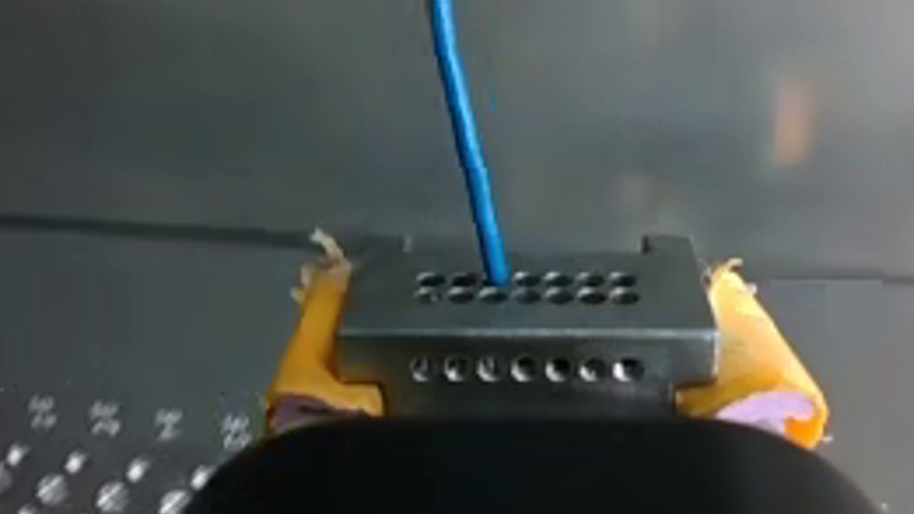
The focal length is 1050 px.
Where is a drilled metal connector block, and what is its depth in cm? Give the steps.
Position in the image: (583, 340)
Endpoints: (340, 339), (711, 323)
Apparent span = √((711 - 340)² + (339 - 323)²) = 371 px
Actual span ≈ 3.9 cm
Distance from the camera = focal length × actual span / apparent span = 1050 × 3.9 / 371 = 11.0 cm
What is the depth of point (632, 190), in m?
0.239
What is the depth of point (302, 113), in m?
0.256
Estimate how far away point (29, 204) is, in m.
0.283
